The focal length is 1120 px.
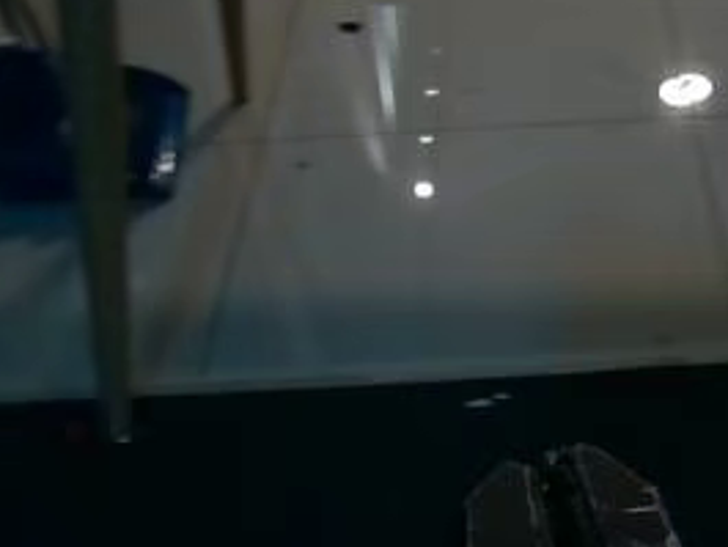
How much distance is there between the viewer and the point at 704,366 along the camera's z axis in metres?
1.076

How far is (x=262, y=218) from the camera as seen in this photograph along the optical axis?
1.354 metres

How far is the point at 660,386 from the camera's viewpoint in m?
1.065

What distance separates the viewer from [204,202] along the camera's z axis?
139.2 centimetres

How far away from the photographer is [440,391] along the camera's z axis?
110.2 centimetres

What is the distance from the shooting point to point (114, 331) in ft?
3.400

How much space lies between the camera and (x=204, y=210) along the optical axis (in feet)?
4.535

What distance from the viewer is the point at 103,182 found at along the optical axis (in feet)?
3.131

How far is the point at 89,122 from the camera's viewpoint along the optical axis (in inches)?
36.45
